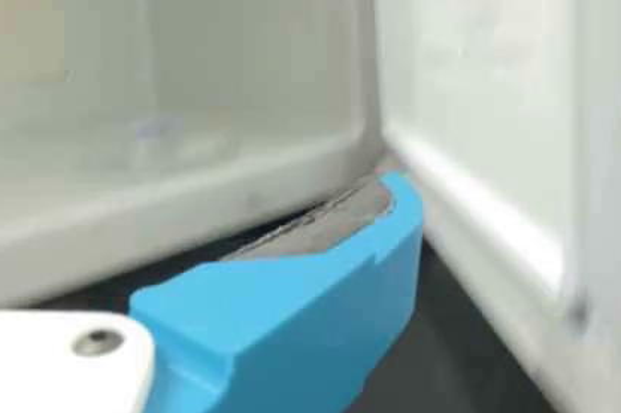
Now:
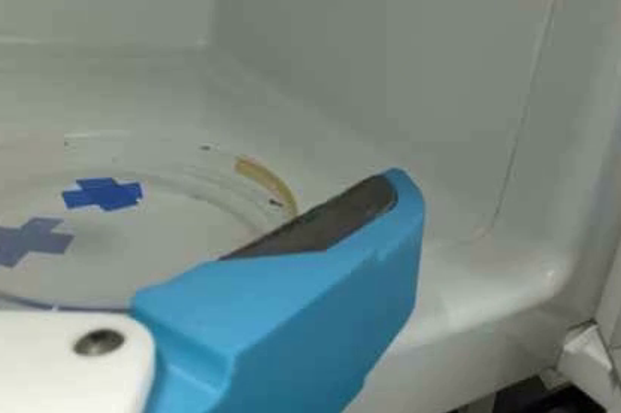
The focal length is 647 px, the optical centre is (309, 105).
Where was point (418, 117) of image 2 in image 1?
[297, 95]
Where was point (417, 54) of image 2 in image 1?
[289, 64]
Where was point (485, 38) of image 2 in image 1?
[315, 44]
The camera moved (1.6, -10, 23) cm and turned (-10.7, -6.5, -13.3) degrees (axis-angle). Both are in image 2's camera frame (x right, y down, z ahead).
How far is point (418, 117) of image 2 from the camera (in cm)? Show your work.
Match in image 1: (297, 95)
Lens distortion: small
Corrected for the turn = (297, 95) rotated by (10.7, 6.5, 13.3) degrees = (388, -21)
Disparity in y = -21 - 117 = -138 px
Pixels from centre = -21 - 105 = -126 px
Depth = (focal length * move down - pixels from centre * move ahead) / disparity = (647 * (-10) - (-126) * 23) / (-138) = (-6470 - (-2898)) / (-138) = -3572 / (-138) = 25.9 cm
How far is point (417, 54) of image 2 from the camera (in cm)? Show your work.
Match in image 1: (289, 64)
Lens distortion: small
Corrected for the turn = (289, 64) rotated by (10.7, 6.5, 13.3) degrees = (387, -55)
Disparity in y = -55 - 54 = -109 px
Pixels from centre = -55 - 105 = -160 px
Depth = (focal length * move down - pixels from centre * move ahead) / disparity = (647 * (-10) - (-160) * 23) / (-109) = (-6470 - (-3680)) / (-109) = -2790 / (-109) = 25.6 cm
